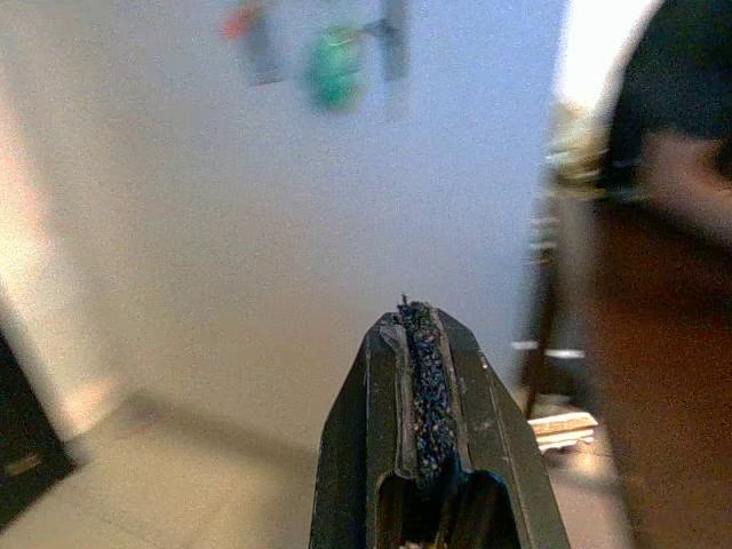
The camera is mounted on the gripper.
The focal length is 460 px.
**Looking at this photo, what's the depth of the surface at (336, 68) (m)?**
0.576 m

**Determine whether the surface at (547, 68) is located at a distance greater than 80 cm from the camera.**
no

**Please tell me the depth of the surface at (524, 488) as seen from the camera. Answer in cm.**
6.6 cm

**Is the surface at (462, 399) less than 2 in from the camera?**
no

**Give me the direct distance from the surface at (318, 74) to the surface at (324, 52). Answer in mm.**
28 mm

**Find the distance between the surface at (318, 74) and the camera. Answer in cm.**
58.7 cm

